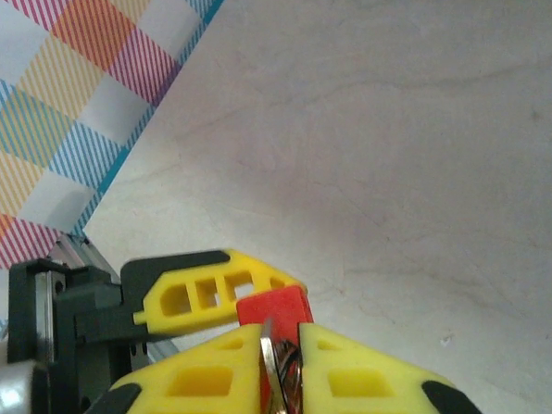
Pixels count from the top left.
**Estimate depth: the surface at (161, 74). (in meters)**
0.617 meters

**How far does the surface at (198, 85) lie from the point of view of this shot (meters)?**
0.543 meters

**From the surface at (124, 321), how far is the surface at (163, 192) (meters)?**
0.397 meters

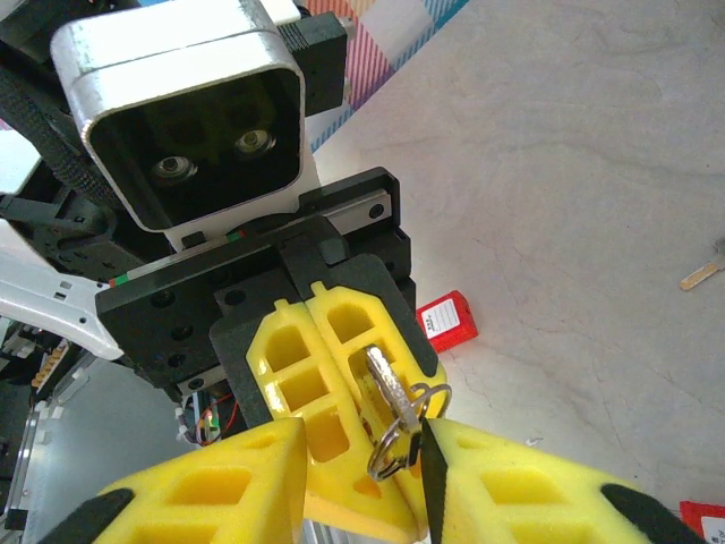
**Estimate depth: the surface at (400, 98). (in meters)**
0.601 meters

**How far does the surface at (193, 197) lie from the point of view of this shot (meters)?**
0.101 meters

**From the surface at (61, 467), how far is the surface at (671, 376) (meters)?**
0.819 meters

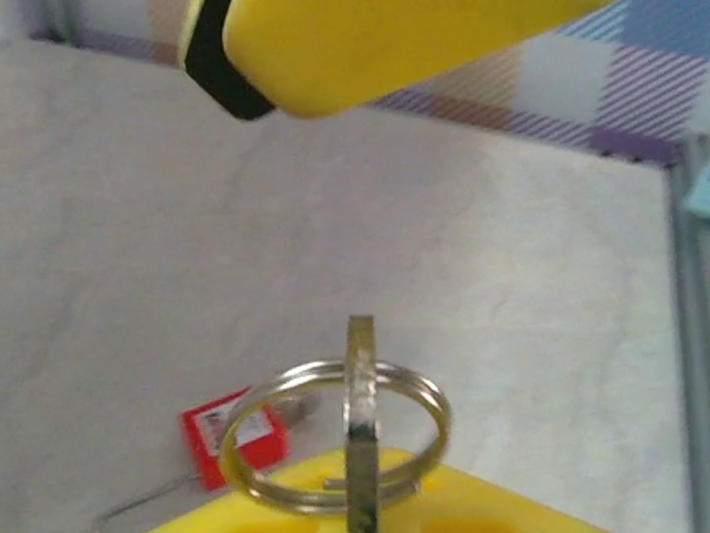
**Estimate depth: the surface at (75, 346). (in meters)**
0.398 meters

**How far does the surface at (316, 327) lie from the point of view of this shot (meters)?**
0.418 meters

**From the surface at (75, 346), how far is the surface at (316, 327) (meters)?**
0.147 meters

